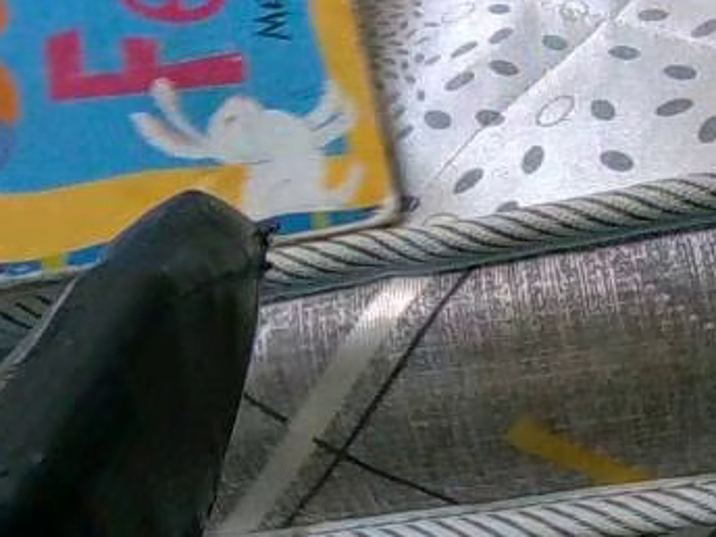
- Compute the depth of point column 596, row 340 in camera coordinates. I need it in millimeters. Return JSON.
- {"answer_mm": 178}
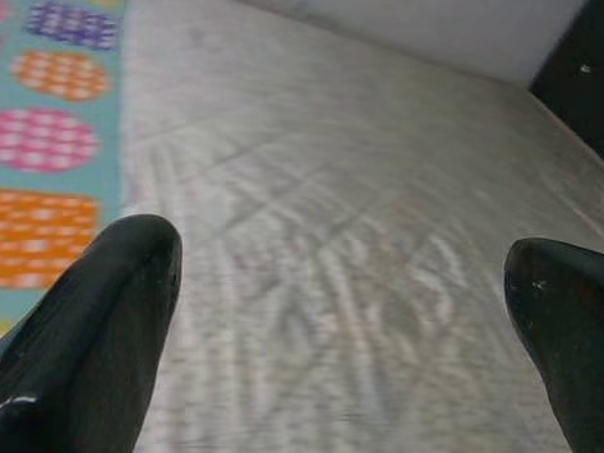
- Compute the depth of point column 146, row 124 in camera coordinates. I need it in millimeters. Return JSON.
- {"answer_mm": 741}
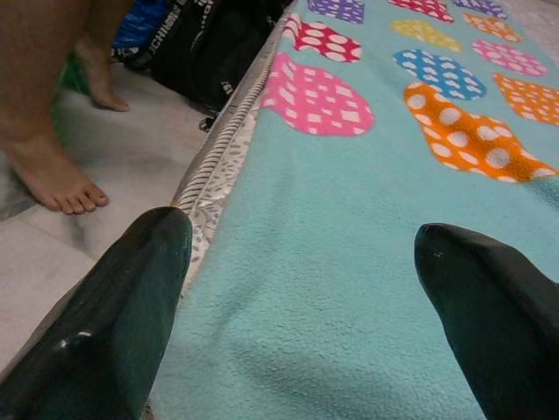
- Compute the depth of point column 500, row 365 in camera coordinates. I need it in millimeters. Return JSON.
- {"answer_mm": 67}
